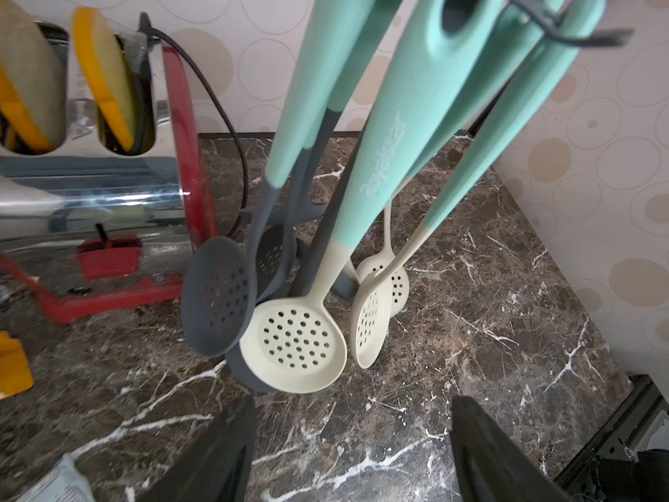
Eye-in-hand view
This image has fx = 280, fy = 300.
What's the distance from my viewpoint to the spot at column 19, row 318? [centimeters]

33.8

Estimate depth: the spot at column 529, row 206. [centimeters]

77.1

Work out how far the spot at column 161, row 441 is from the camera's viewpoint. [centimeters]

32.5

Please report the distance between the lens and the spot at column 73, row 177. [centimeters]

23.8

Say whether the spot at column 230, row 287 sits closer to the lens than the spot at column 605, row 487 does.

yes

